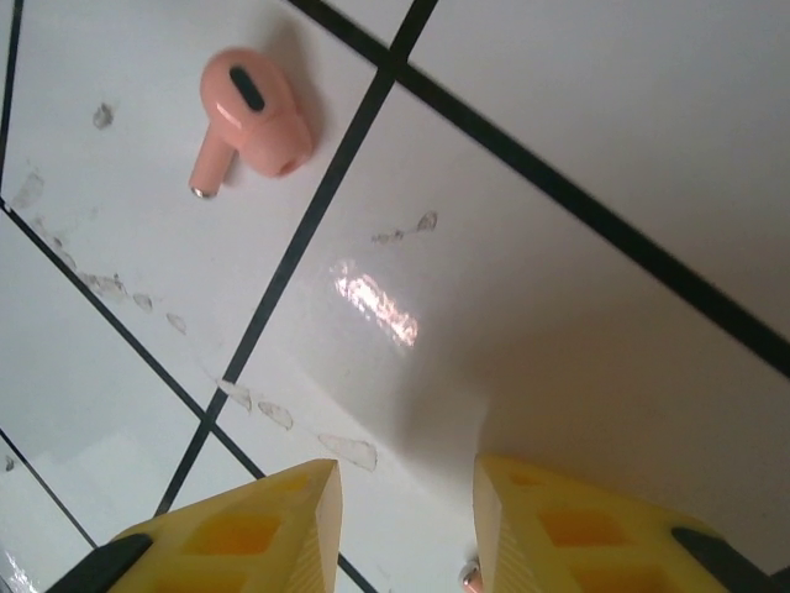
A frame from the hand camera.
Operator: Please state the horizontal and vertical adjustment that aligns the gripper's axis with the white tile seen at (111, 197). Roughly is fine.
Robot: 8 centimetres left / 4 centimetres up
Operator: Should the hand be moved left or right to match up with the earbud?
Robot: Left
